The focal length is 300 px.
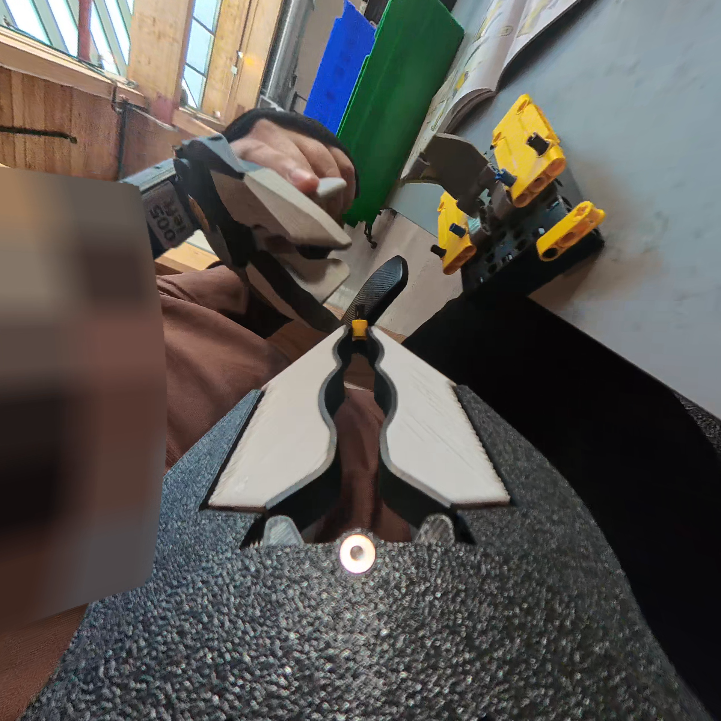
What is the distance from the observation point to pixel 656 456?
9.46 inches

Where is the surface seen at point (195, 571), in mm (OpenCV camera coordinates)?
(-29, 37, 52)

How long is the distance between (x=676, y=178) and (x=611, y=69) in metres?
0.10

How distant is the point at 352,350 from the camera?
14.0 cm

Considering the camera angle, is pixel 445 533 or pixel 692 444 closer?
pixel 445 533

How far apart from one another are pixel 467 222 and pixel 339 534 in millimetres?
251

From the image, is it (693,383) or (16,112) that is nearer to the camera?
(693,383)

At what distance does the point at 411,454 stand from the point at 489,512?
20 millimetres

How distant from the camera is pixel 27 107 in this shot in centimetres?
283.2

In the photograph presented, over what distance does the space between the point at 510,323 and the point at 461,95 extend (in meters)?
0.22

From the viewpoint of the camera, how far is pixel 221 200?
0.18 metres

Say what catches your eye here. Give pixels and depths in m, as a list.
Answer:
- yellow-black brick assembly (522, 202): 0.139 m

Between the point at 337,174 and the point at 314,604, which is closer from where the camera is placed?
the point at 314,604

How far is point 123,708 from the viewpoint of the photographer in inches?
1.45

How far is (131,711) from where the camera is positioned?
0.120 feet

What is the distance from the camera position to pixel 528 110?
6.01 inches

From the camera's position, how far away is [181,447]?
245mm

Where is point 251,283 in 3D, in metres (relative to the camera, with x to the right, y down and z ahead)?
(-0.081, -0.058, 0.227)
